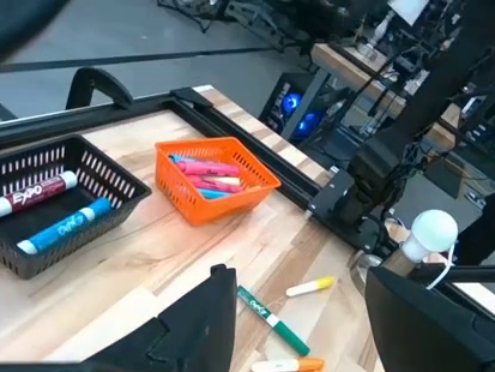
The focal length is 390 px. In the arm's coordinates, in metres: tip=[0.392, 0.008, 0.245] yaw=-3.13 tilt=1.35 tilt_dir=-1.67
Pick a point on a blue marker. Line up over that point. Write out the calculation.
Blue marker: at (66, 226)
Going straight down, the gripper lands: below the picture
Gap right in the picture ~ -0.127 m
Gap up in the picture ~ 0.225 m
Picture right, in the arm's axes = (cos(yaw), sin(yaw)) = (cos(-3.13), sin(-3.13)) = (-1.000, -0.012)
Picture up, in the arm's axes = (-sin(yaw), cos(yaw)) = (0.012, -1.000)
Move = gap right * picture right + gap up * picture up = -0.127 * (-1.000, -0.012) + 0.225 * (0.012, -1.000) = (0.130, -0.223) m
New position = tip + move = (0.392, 0.008) + (0.130, -0.223) = (0.522, -0.215) m
Distance to move = sqrt(0.130**2 + (-0.223)**2) = 0.258 m
Lined up before the move (within 0.02 m)? 0.258 >= 0.02, so no
